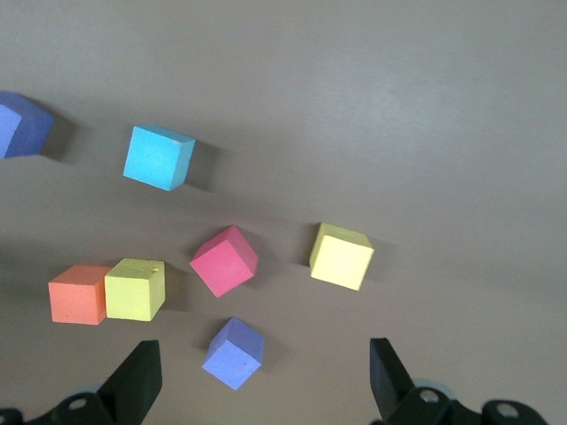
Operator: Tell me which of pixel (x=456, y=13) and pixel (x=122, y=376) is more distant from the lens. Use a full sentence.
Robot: Between pixel (x=456, y=13) and pixel (x=122, y=376), the object deeper in the scene is pixel (x=456, y=13).
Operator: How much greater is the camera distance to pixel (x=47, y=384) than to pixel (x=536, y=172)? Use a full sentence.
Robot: Along the optical axis, pixel (x=47, y=384) lies beyond pixel (x=536, y=172) by 12.0 cm.
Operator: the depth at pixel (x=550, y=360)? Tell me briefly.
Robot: Pixel (x=550, y=360) has a depth from the camera of 53.3 cm.
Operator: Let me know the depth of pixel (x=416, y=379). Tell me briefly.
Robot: Pixel (x=416, y=379) appears at a camera distance of 55.2 cm.
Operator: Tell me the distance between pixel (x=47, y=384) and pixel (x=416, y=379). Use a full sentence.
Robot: The direct distance between pixel (x=47, y=384) and pixel (x=416, y=379) works out to 59.5 cm.
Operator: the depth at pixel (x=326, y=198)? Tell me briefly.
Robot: The camera's distance to pixel (x=326, y=198) comes out to 48.1 cm.
